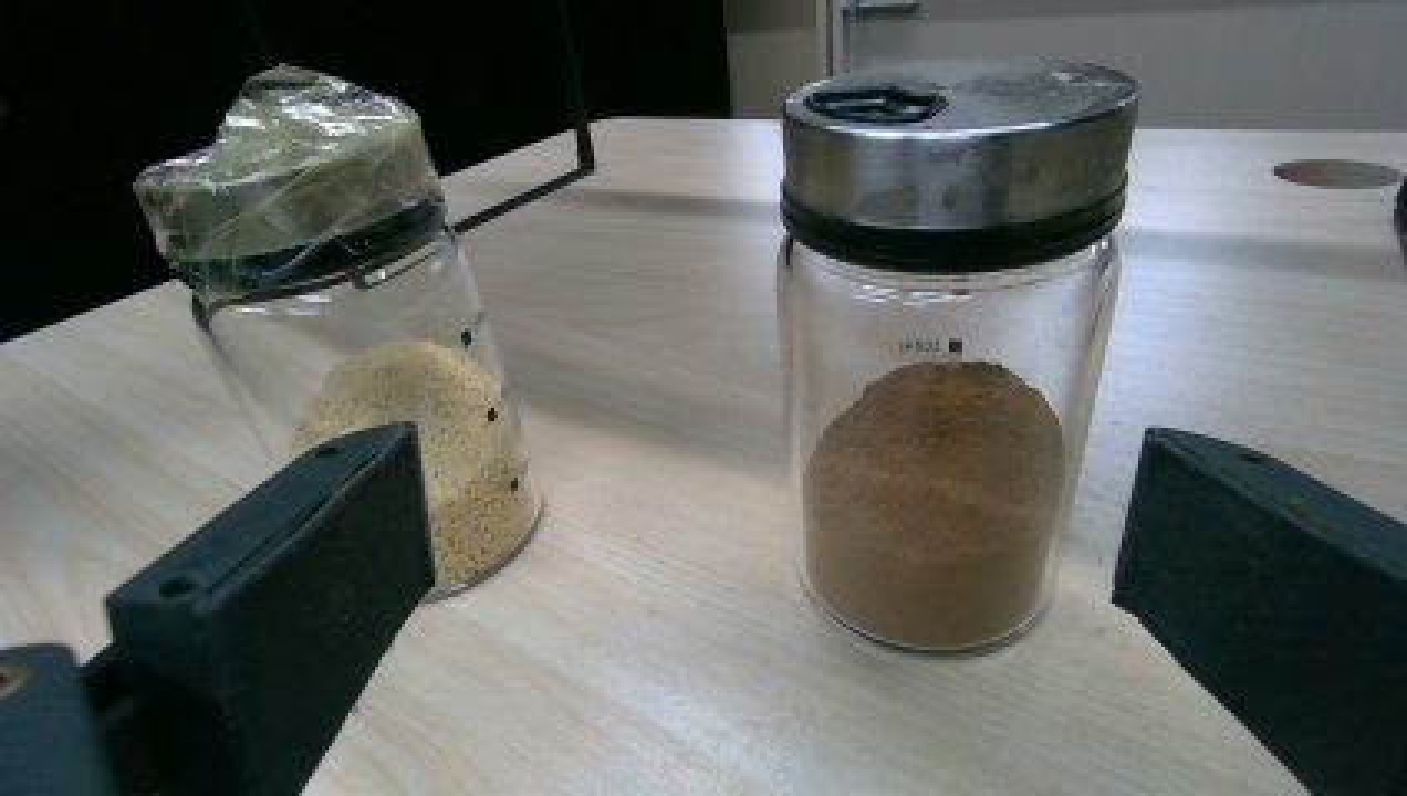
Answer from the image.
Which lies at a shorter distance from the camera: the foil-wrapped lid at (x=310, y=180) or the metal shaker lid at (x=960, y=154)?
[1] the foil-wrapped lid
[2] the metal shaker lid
[2]
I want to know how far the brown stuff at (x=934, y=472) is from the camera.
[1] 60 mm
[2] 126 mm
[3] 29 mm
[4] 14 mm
[2]
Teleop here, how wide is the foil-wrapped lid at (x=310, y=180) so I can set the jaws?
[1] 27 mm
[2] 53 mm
[2]
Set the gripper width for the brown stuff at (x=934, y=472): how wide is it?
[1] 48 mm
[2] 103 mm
[1]
